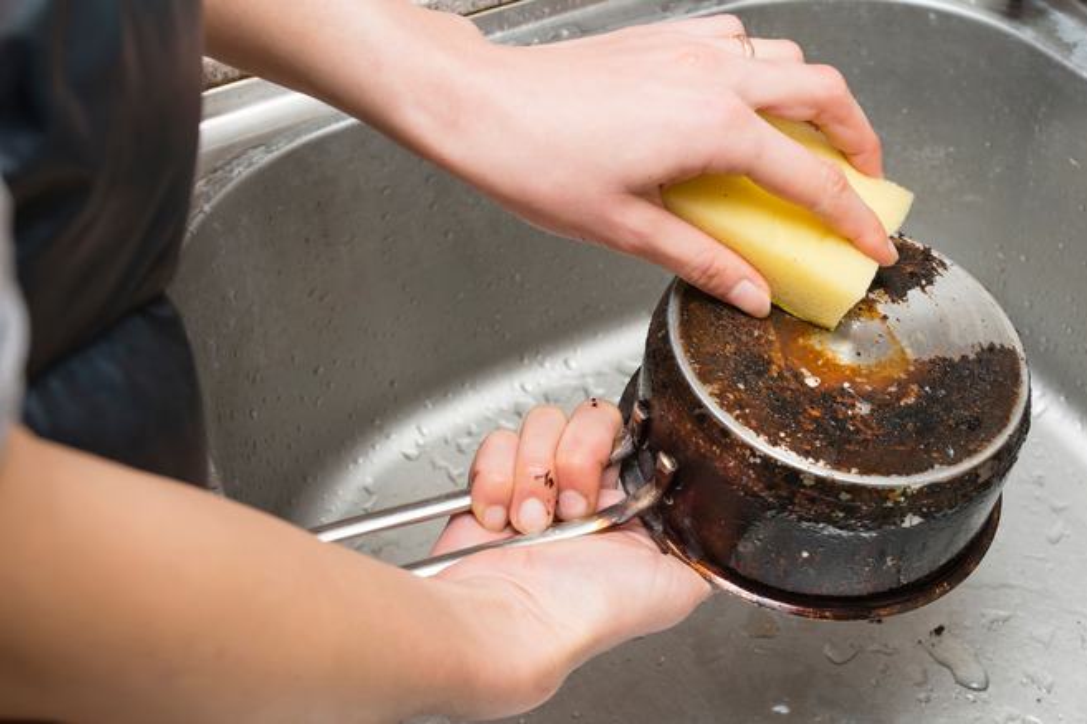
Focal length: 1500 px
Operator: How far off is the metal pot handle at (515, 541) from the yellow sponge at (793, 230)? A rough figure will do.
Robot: 150mm
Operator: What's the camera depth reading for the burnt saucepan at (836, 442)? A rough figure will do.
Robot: 498mm
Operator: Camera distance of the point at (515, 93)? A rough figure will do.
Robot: 517mm
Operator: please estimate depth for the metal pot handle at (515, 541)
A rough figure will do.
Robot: 541mm
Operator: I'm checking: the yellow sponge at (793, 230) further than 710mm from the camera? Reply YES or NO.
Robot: NO
